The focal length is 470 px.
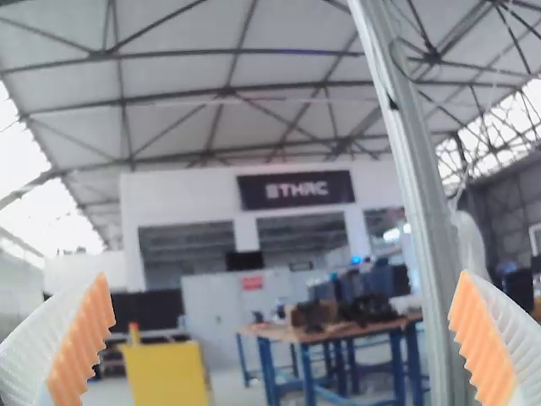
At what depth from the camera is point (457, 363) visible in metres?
0.981
